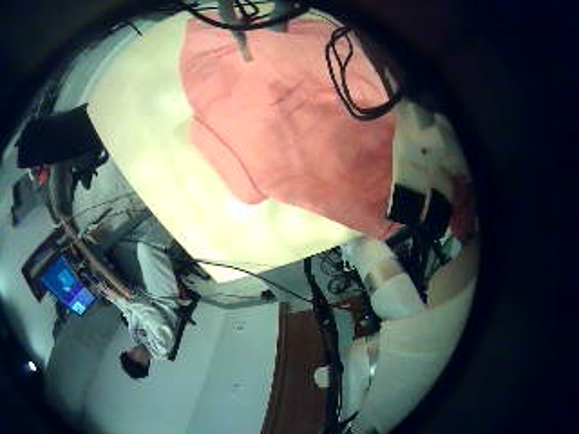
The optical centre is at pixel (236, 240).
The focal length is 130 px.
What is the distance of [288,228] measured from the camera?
0.266 meters

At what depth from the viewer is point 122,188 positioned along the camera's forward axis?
3.750ft

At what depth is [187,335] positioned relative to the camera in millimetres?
1550

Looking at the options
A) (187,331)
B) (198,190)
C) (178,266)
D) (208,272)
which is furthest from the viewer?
(187,331)

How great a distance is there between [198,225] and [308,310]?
166.5 centimetres

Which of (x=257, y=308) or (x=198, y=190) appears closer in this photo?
(x=198, y=190)

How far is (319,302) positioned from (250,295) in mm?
1592

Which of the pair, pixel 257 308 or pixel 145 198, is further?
pixel 257 308

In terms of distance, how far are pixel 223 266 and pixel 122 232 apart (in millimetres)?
968

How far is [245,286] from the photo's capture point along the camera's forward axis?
1607 millimetres

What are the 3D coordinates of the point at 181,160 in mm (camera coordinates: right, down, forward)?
(-106, -157, 227)

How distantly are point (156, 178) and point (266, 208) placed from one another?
0.251m

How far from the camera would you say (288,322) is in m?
1.347

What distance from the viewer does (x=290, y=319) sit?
1376mm

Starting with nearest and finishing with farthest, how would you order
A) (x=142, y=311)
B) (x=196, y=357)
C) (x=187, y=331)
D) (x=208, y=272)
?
(x=208, y=272) → (x=142, y=311) → (x=196, y=357) → (x=187, y=331)

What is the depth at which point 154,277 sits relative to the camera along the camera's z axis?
2.632 feet

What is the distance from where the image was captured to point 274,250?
1.006ft

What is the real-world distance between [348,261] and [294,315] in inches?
55.41

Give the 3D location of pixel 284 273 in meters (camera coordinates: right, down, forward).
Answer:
(0.208, 0.144, 0.555)

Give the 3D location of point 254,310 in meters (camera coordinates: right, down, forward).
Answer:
(0.242, 0.964, 1.736)

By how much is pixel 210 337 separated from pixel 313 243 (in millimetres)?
1946

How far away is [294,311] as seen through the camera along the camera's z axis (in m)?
1.447
